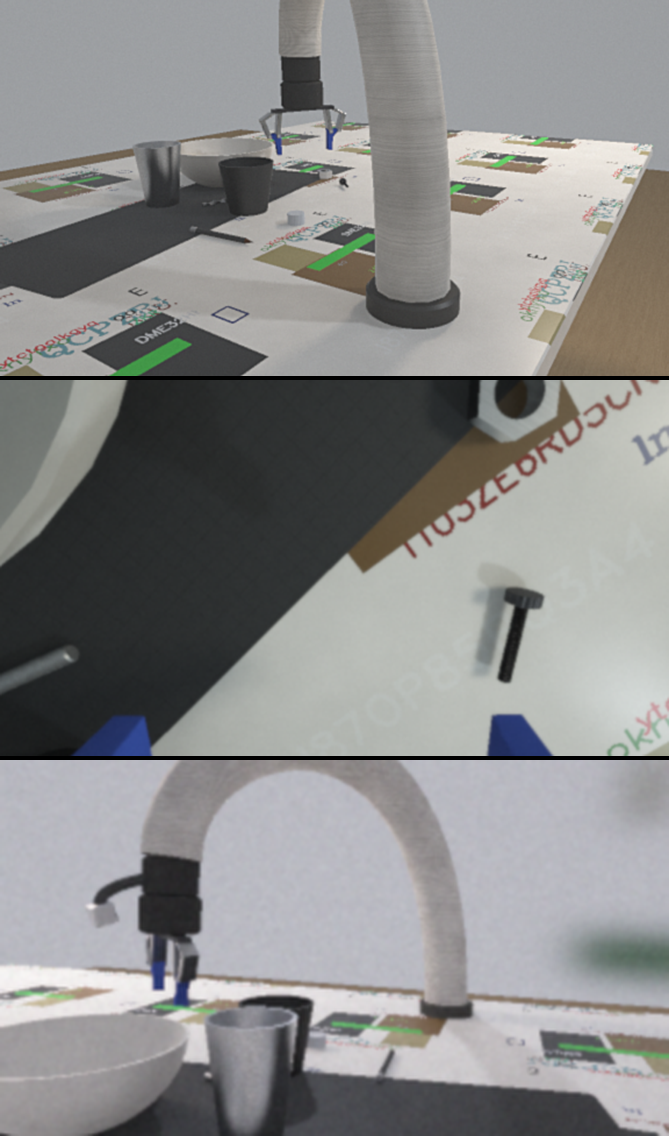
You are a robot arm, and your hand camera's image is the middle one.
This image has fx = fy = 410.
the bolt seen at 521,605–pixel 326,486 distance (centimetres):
9
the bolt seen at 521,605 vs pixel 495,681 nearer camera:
bolt seen at 521,605
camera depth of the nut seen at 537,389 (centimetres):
14
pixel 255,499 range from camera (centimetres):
16
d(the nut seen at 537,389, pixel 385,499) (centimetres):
6
